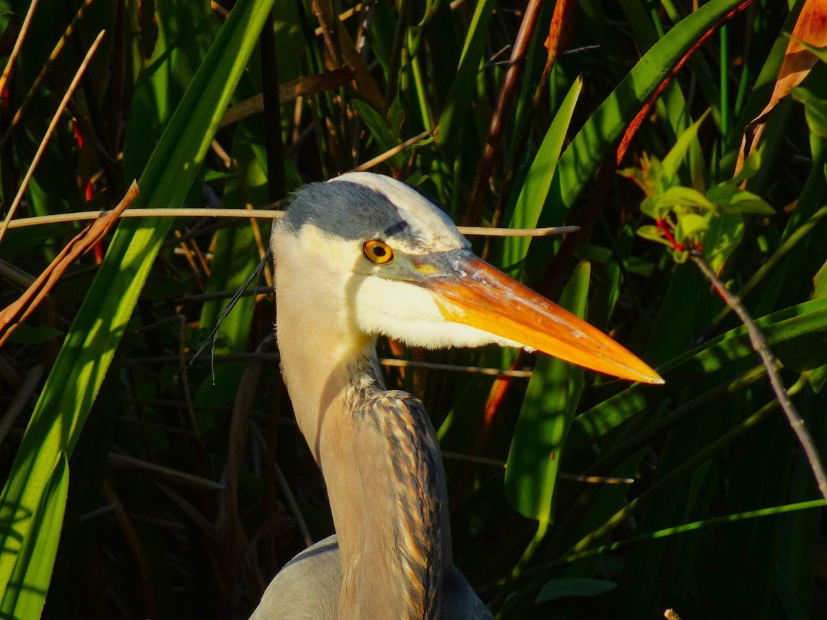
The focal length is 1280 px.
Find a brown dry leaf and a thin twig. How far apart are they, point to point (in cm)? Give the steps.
Brown dry leaf: at (289, 94), depth ≈ 89.6 cm
Thin twig: at (269, 213), depth ≈ 76.4 cm
Offset in the image plane ≈ 9.4 cm
Depth offset = 89.6 - 76.4 = 13.2 cm
Total distance = sqrt(offset in the image plane^2 + depth offset^2) = sqrt(9.4^2 + 13.2^2) = 16.2 cm
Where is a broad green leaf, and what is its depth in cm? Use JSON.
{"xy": [545, 418], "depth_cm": 77.9}
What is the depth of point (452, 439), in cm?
94.6
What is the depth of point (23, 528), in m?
0.733
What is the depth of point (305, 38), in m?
0.931
